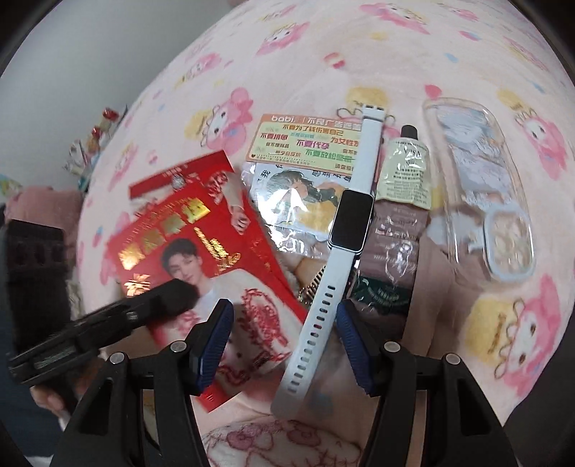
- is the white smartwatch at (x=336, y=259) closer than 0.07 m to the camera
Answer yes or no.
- No
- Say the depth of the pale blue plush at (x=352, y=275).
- No pale blue plush visible
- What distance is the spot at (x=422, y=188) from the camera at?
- ~0.116 m
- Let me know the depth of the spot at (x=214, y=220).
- ~0.142 m
